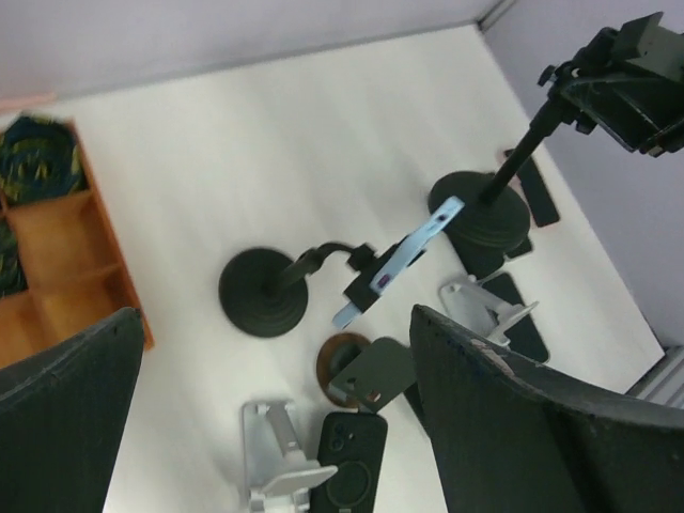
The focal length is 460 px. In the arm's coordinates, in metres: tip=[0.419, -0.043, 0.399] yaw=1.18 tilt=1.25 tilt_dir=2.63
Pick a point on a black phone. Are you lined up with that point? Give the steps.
Black phone: at (353, 440)
Going straight down, the gripper lands at: (162, 394)
Error right in the picture ≈ 0.201 m
Error up in the picture ≈ -0.049 m
Picture right, in the arm's axes = (cos(yaw), sin(yaw)) = (cos(1.18), sin(1.18)) = (0.381, 0.925)
Picture up, in the arm's axes = (-sin(yaw), cos(yaw)) = (-0.925, 0.381)
Move = error right × picture right + error up × picture up = 0.201 × (0.381, 0.925) + (-0.049) × (-0.925, 0.381) = (0.122, 0.167) m
New position = tip + move = (0.419, -0.043) + (0.122, 0.167) = (0.541, 0.124) m
Length of the move = √(0.122² + 0.167²) = 0.207 m
Lined up (within 0.02 m)? 0.207 ≥ 0.02, so no
